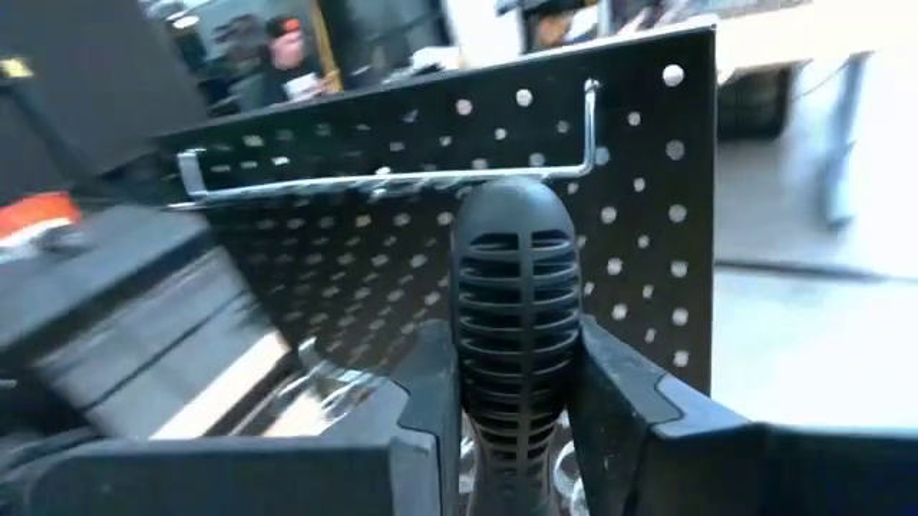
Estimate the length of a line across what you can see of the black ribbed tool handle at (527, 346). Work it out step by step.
Physical size ≈ 2.3 cm
Edge pixels: (457, 348), (577, 345)
Size in pixels = √((577 - 457)² + (348 - 345)²) = 120 px
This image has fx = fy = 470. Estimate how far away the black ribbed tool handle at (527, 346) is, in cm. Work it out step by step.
Depth = focal length × physical size / size in pixels = 470 × 2.3 / 120 = 9.0 cm
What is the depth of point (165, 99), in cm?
286.3
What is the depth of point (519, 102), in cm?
17.5
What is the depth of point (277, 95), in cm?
289.7
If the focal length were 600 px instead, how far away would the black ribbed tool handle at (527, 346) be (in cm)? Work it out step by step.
Depth = focal length × physical size / size in pixels = 600 × 2.3 / 120 = 11.5 cm
